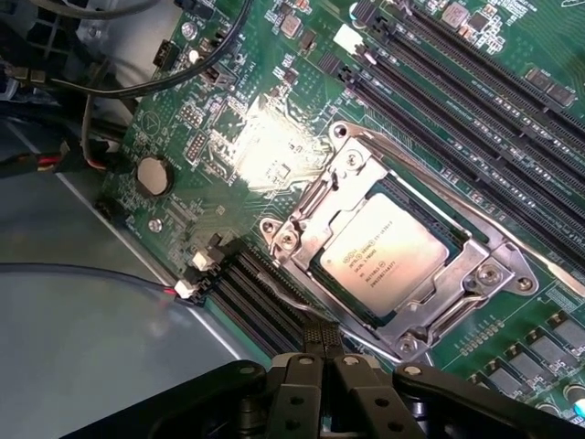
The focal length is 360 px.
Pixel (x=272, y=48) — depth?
About 6.1 in from the camera.
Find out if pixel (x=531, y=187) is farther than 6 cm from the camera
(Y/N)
Y
